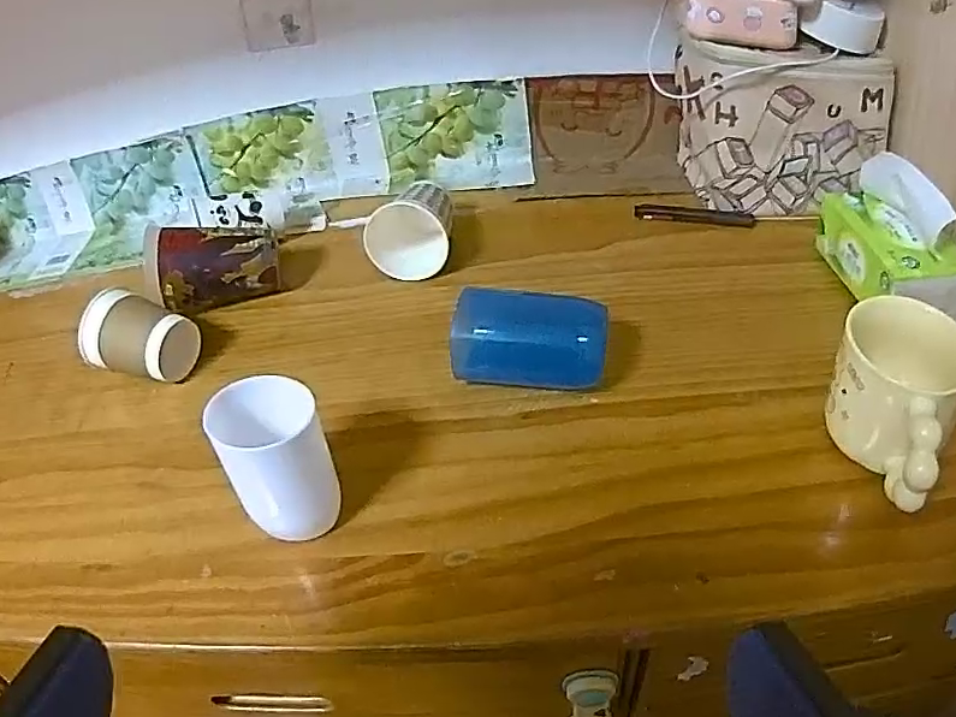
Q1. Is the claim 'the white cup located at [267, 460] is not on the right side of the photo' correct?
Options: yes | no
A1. yes

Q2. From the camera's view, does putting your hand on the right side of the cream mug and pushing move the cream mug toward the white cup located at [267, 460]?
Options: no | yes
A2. yes

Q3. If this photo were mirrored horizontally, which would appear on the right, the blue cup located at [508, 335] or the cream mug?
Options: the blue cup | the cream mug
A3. the blue cup

